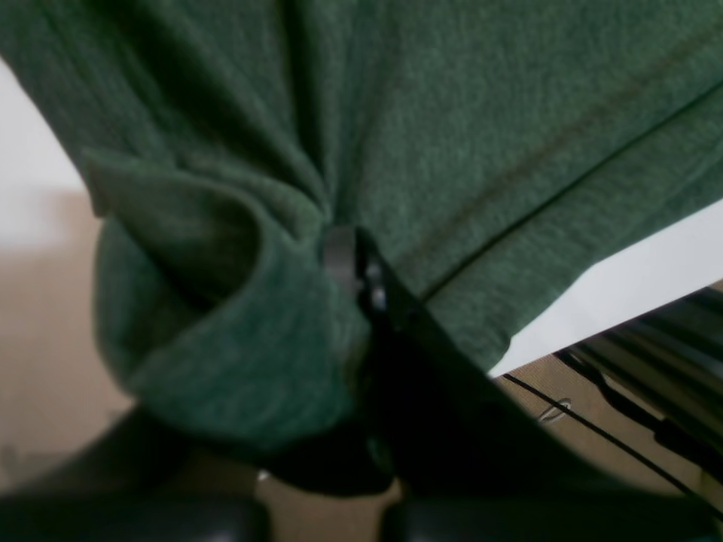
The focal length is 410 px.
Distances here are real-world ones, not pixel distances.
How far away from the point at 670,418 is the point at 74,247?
34.2cm

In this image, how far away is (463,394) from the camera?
0.230ft

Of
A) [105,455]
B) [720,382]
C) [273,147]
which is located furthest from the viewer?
[720,382]

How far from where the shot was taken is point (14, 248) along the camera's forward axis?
0.381 ft

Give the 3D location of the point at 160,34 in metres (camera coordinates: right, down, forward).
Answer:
(-0.053, -0.062, 0.103)

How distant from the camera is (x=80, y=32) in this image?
0.101 metres

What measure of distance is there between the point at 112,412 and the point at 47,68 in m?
0.107

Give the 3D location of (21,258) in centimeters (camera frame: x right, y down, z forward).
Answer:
(-10.4, -0.4, 11.7)

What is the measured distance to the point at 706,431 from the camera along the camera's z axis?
0.246 meters

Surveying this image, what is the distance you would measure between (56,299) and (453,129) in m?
0.137

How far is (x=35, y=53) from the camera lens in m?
0.100

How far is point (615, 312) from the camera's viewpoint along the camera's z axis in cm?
15.9

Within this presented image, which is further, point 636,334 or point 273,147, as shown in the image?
point 636,334

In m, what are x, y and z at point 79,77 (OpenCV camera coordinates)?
(-0.074, -0.051, 0.102)

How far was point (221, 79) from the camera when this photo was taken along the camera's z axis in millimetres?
107

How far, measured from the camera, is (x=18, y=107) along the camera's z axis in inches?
4.10

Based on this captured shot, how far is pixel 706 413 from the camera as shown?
0.781 feet

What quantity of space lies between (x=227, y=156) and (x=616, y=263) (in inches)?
5.45

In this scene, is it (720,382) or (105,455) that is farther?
(720,382)

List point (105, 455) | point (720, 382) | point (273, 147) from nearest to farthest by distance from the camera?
1. point (105, 455)
2. point (273, 147)
3. point (720, 382)

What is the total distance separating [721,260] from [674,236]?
0.023 meters

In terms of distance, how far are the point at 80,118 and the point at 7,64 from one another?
0.024 metres
